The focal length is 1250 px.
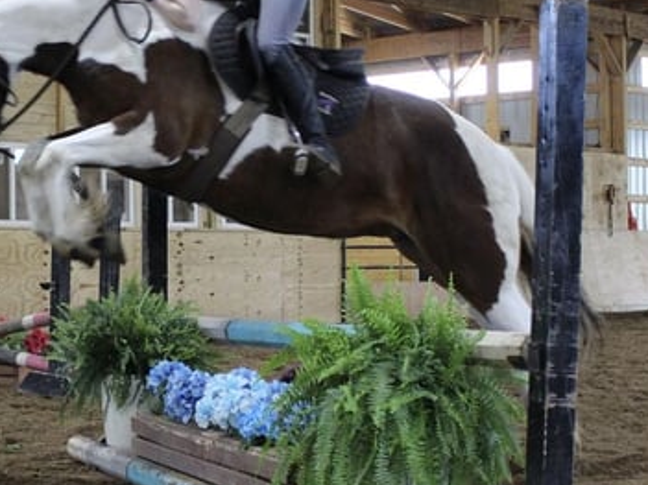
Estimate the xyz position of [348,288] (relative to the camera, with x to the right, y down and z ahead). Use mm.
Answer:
(65, 127, 3473)

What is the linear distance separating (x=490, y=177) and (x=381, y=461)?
66.6 inches

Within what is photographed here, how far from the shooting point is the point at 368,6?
65.2ft

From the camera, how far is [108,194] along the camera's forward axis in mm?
3957

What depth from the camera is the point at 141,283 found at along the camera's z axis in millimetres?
4584

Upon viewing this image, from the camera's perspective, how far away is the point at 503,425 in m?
3.21

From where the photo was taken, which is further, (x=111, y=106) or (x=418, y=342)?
(x=111, y=106)

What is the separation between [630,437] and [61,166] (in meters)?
3.02

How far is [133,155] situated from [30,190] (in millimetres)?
325

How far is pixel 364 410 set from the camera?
3114 millimetres

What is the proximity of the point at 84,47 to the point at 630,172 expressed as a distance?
16260mm

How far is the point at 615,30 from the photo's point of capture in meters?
18.4

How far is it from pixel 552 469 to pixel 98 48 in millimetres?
1839

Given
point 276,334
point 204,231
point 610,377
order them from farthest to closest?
point 204,231 > point 610,377 > point 276,334

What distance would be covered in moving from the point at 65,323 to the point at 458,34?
16.2 m

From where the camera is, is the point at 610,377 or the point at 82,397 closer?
the point at 82,397

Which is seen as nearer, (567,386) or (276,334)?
(567,386)

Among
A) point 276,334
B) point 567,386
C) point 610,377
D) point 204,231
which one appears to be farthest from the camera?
point 204,231

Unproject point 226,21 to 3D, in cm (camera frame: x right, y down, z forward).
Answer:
(-31, -71, 397)

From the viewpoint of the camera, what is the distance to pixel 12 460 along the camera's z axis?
4819 millimetres

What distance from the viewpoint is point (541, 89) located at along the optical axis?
321 cm

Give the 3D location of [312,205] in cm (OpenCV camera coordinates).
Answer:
(-4, -12, 414)

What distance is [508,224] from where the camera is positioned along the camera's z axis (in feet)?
15.1
